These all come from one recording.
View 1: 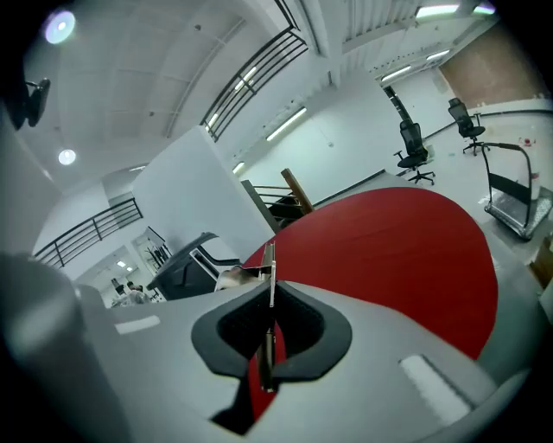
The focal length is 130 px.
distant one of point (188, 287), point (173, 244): point (173, 244)
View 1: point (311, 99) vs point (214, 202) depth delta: 1.4 metres
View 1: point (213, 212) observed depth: 1.4 metres
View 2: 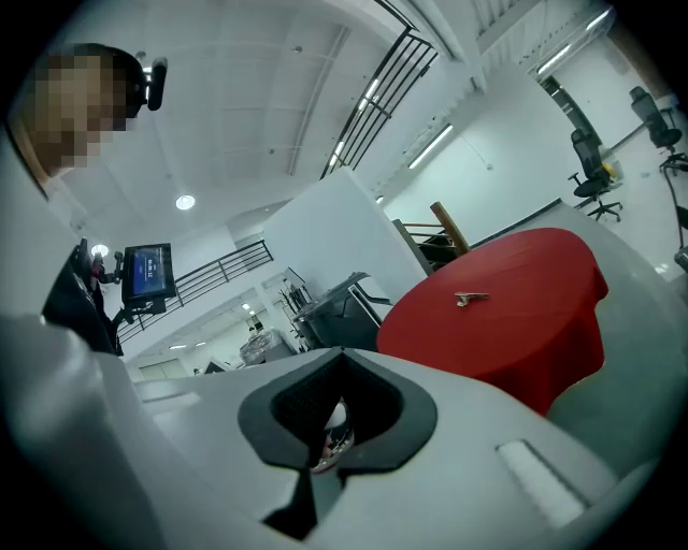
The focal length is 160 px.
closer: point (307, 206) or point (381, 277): point (381, 277)
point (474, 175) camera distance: 2.6 metres
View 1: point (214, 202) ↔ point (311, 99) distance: 3.6 metres
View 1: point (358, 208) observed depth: 0.6 metres
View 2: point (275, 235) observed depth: 3.6 metres
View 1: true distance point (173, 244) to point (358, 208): 3.0 metres
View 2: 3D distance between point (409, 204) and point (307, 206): 3.0 metres
